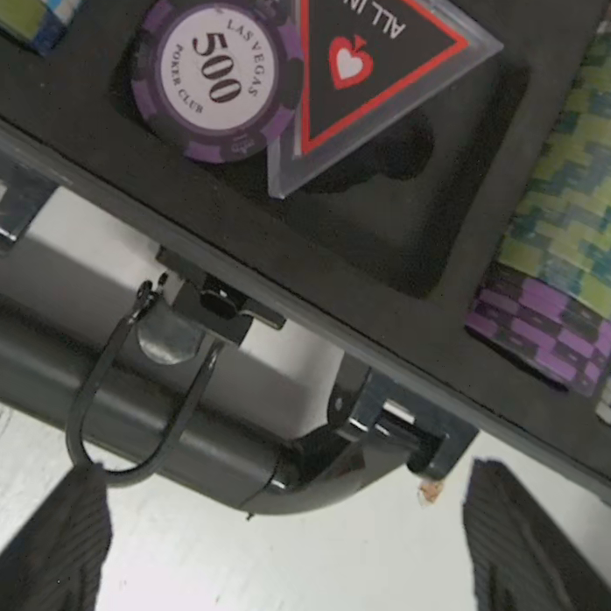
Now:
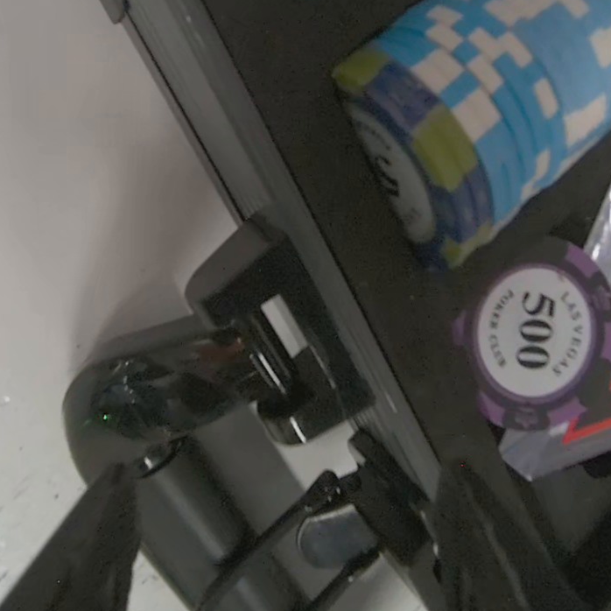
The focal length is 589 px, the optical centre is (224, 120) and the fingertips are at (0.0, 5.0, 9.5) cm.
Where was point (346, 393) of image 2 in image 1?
[25, 188]
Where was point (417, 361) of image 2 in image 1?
[82, 137]
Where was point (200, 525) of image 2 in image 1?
[48, 367]
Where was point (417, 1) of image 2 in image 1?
out of view
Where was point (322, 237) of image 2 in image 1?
out of view
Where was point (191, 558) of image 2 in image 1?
[49, 394]
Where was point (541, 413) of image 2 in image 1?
[255, 134]
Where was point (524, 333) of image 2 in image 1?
[208, 73]
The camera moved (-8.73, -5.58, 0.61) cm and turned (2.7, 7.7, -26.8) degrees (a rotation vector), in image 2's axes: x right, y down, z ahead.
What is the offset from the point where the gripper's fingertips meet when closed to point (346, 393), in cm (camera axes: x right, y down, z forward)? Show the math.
In image 1: (25, 188)
Lens distortion: small
Without the rotation = (25, 188) rotated by (-2.7, -7.7, 26.8) degrees = (-83, 98)
Shift in x = -83 - 346 = -429 px
Pixels from centre = -83 - 224 = -307 px
Depth = (focal length · move right - pixels from centre · move ahead) / shift = (589 · (-8.73) - (-307) · 0.61) / (-429) = (-5141.97 - (-187.27)) / (-429) = -4954.7 / (-429) = 11.5 cm
Right of the camera ≈ 2.4 cm
Down from the camera ≈ 5.0 cm
Offset = (right, down, depth) - fingertips = (2.4, 5.0, 11.5) - (0.0, 5.0, 9.5) = (2.4, 0.0, 2.0) cm
Between the fingers? no
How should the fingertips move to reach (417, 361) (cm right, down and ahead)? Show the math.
In image 1: (82, 137)
Lens distortion: small
Without the rotation = (82, 137) rotated by (-2.7, -7.7, 26.8) degrees = (-1, 78)
Shift in x = -1 - 417 = -418 px
Pixels from centre = -1 - 224 = -225 px
Depth = (focal length · move right - pixels from centre · move ahead) / shift = (589 · (-8.73) - (-225) · 0.61) / (-418) = (-5141.97 - (-137.25)) / (-418) = -5004.72 / (-418) = 12.0 cm
Right of the camera ≈ 3.9 cm
Down from the camera ≈ 4.6 cm
Offset = (right, down, depth) - fingertips = (3.9, 4.6, 12.0) - (0.0, 5.0, 9.5) = (3.9, -0.4, 2.5) cm
Between the fingers? no
